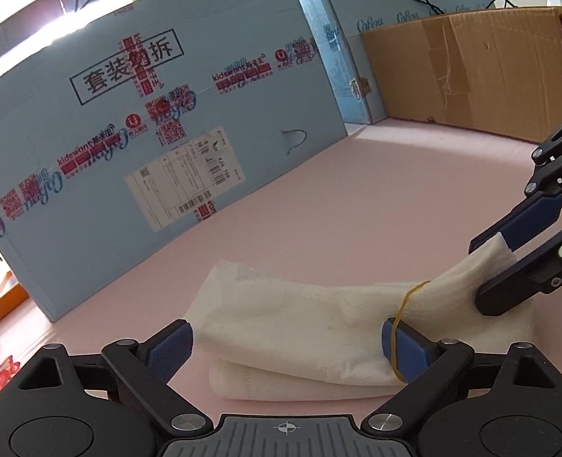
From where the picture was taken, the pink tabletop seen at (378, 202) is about 29cm away.
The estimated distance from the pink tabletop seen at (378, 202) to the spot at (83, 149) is 31cm.
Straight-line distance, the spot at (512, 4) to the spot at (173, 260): 86cm.
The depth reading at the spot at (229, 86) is 38cm.
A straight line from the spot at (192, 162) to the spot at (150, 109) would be 8cm long.
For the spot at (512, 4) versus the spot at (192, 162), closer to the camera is the spot at (192, 162).
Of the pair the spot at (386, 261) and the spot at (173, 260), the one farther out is the spot at (173, 260).
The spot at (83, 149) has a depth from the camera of 31cm.
